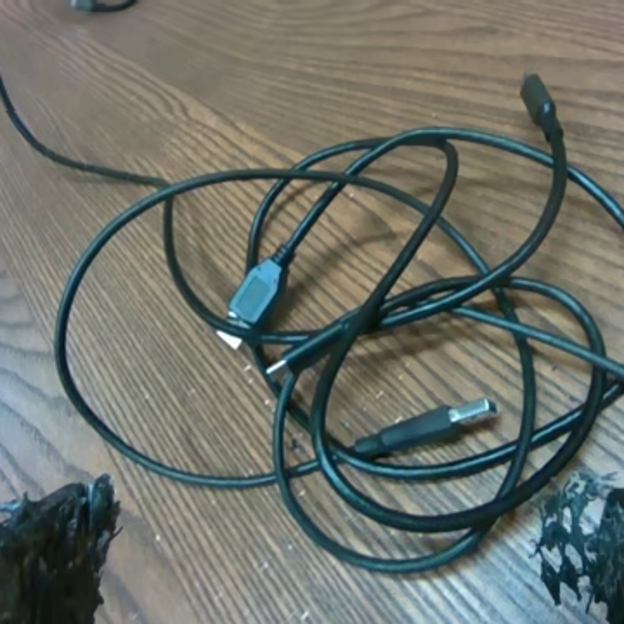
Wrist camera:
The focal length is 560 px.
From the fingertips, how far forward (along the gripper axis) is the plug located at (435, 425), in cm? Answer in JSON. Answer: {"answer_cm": 8}
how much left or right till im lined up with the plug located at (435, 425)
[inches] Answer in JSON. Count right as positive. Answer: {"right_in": 1}
